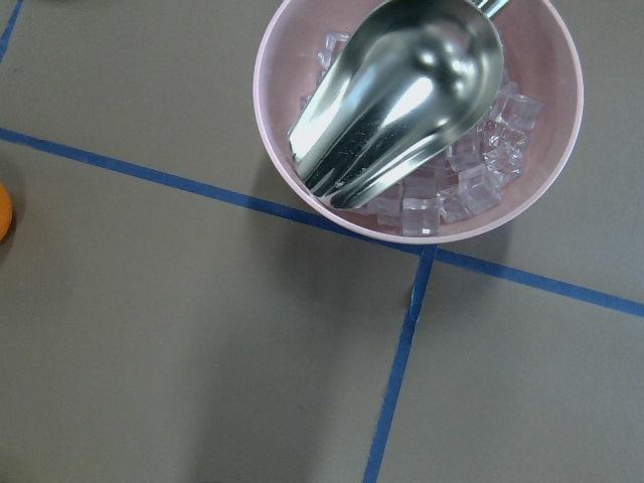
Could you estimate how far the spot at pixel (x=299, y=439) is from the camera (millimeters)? Approx. 343mm
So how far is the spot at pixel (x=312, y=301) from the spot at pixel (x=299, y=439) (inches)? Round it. Approx. 4in
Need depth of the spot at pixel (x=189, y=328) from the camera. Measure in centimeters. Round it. Approx. 36cm
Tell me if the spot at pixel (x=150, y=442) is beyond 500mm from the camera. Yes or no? No
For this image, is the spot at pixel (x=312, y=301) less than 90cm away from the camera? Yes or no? Yes
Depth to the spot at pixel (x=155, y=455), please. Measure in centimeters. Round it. Approx. 34cm
